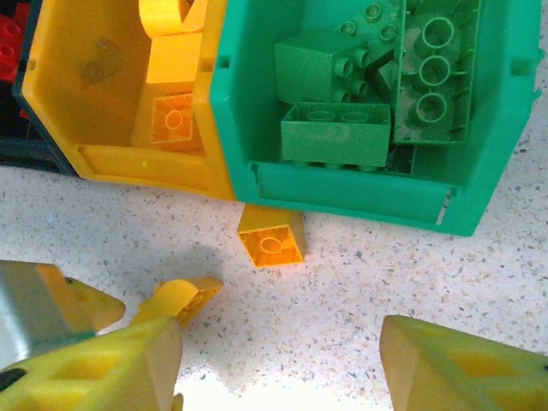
In the camera's frame, moving the green plastic bin at pixel (360,193) to where the small square yellow brick at pixel (272,242) is takes 4.2 centimeters left, 2.7 centimeters down and 3.5 centimeters forward.
direction to move the small square yellow brick at pixel (272,242) to reach the yellow plastic bin at pixel (128,163), left or right: left
In image terms, the vertical direction the small square yellow brick at pixel (272,242) must move to reach the yellow plastic bin at pixel (128,163) is up.
